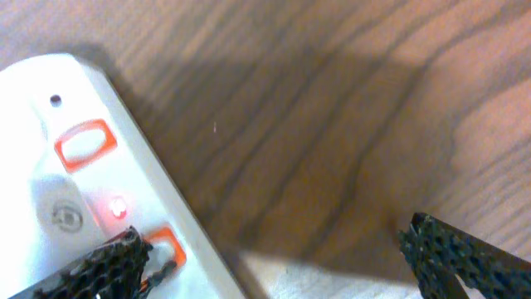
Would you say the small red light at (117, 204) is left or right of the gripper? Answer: left
